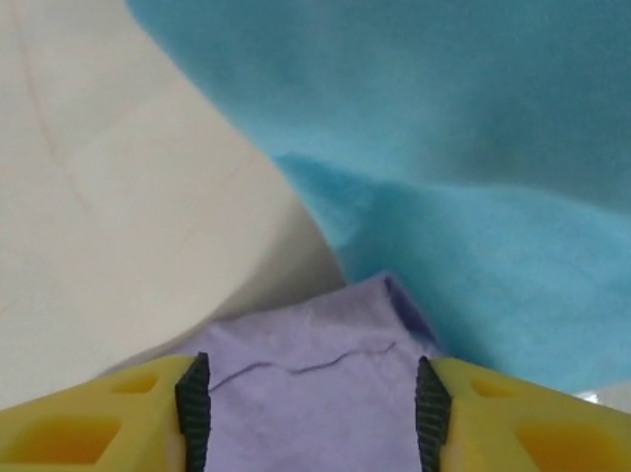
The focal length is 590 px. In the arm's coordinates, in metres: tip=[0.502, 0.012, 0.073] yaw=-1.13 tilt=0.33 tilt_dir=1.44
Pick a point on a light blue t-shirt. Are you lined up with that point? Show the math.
Light blue t-shirt: at (503, 41)
Where the gripper would land: (353, 297)
Gap right in the image ≈ 0.025 m
Gap up in the image ≈ 0.052 m
Image right, in the arm's axes = (cos(yaw), sin(yaw)) = (cos(-1.13), sin(-1.13)) = (0.427, -0.904)
Image up, in the arm's axes = (-sin(yaw), cos(yaw)) = (0.904, 0.427)
Move = gap right × image right + gap up × image up = 0.025 × (0.427, -0.904) + 0.052 × (0.904, 0.427) = (0.058, 0.000) m
Target = tip + move = (0.502, 0.012) + (0.058, 0.000) = (0.560, 0.012) m
Distance to move = √(0.058² + 0.000²) = 0.058 m
Lined up (within 0.02 m)? 0.058 ≥ 0.02, so no
